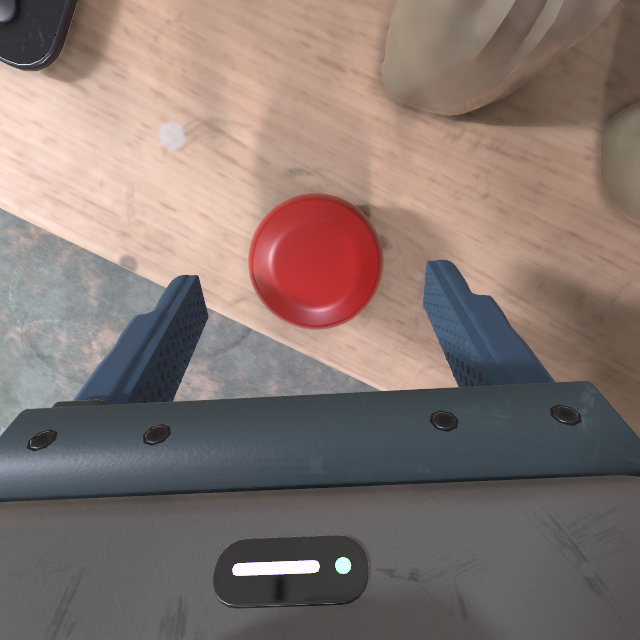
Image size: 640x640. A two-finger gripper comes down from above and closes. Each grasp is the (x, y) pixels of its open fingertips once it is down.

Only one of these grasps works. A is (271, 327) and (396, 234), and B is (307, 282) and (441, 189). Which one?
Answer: A

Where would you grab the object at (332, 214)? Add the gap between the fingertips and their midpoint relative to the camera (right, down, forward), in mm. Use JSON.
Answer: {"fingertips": [[237, 234], [395, 286]], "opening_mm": 84, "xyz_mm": [-2, -30, 205]}

